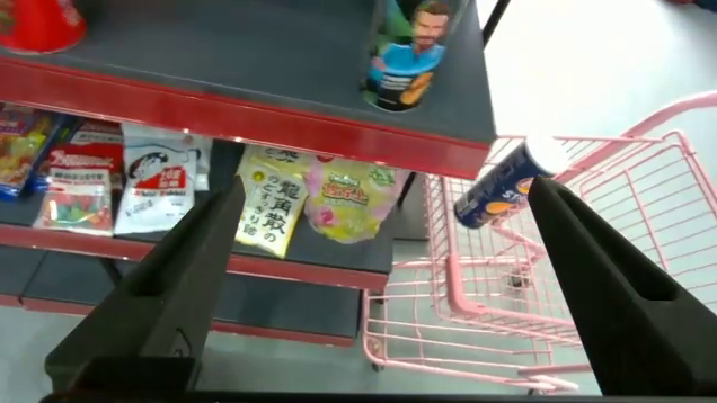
Where in the image can you see a white lid? x=548, y=154
Looking at this photo, is the spot at x=542, y=88 farther from the camera than the spot at x=375, y=144? True or false? true
